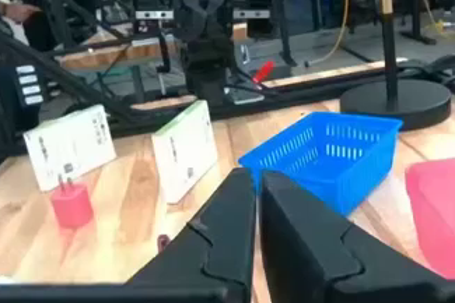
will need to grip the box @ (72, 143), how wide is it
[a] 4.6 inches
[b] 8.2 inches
a
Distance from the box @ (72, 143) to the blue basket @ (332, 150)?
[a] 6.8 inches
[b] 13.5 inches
b
